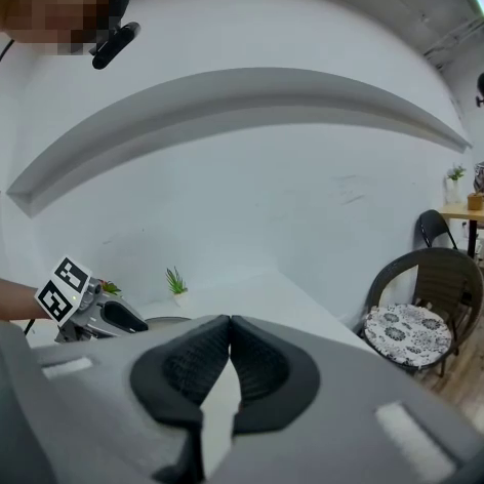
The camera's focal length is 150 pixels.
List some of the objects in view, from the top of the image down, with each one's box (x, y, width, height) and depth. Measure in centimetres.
- green potted plant: [166, 267, 22, 40]; 49.8 cm
- green potted plant: [99, 280, 23, 17]; 46.9 cm

